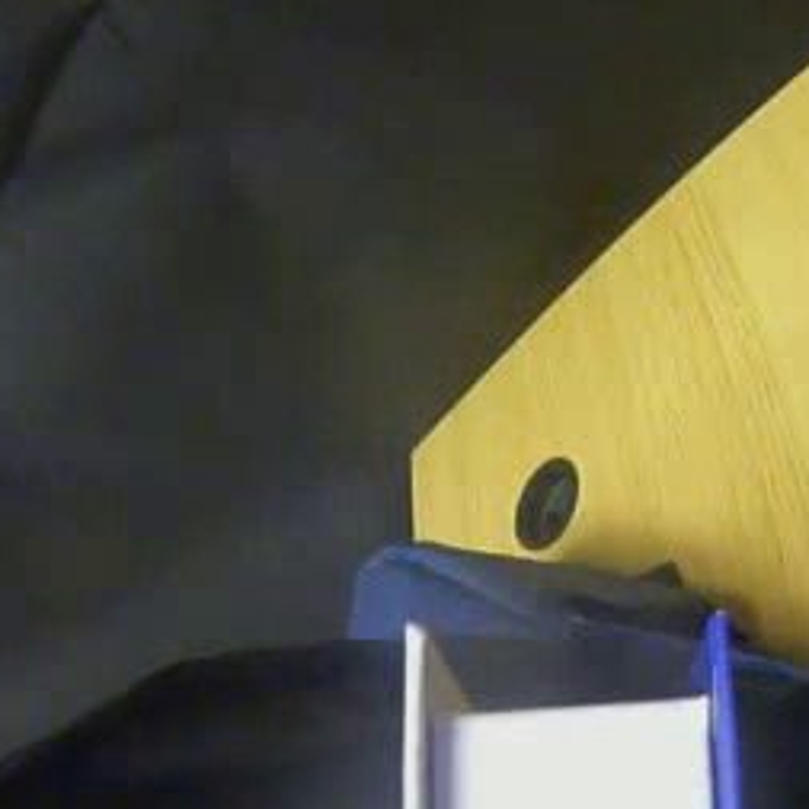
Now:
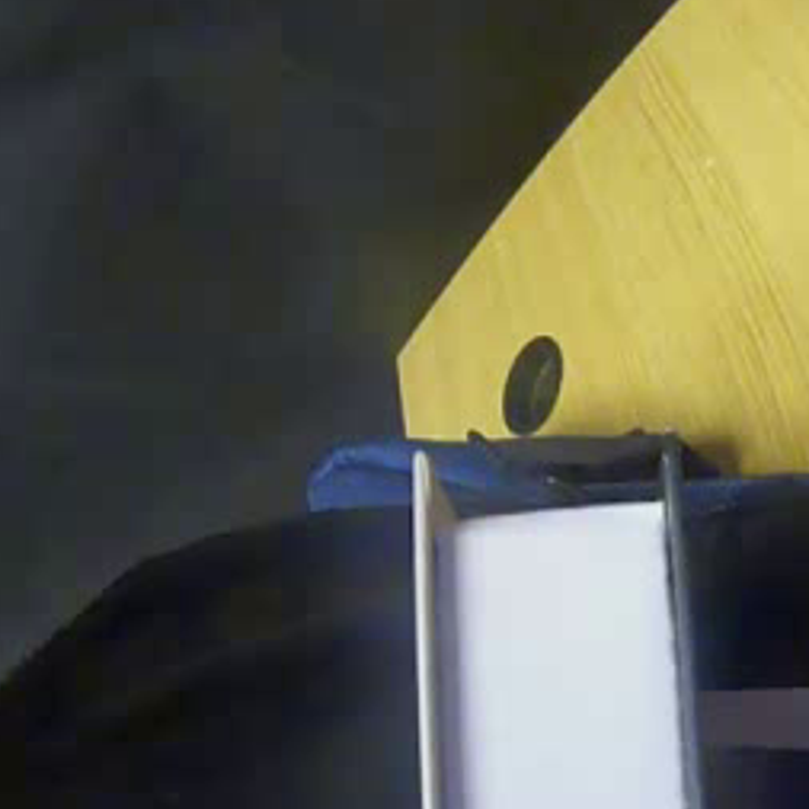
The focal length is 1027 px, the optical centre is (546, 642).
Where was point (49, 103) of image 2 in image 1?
[128, 177]
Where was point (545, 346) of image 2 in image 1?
[561, 467]
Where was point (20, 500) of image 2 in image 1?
[32, 550]
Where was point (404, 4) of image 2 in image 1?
[476, 124]
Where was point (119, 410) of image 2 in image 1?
[141, 474]
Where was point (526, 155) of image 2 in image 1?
[562, 273]
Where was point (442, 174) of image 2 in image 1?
[483, 284]
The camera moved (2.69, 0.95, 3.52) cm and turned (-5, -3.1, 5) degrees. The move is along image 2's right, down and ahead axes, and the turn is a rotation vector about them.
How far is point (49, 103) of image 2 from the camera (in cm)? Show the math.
Same point in image 1: (128, 177)
Lens distortion: too large to triangulate
Estimated depth: about 37.7 cm
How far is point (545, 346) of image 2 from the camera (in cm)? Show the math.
Same point in image 1: (561, 467)
Lens distortion: too large to triangulate
Estimated depth: about 50.6 cm
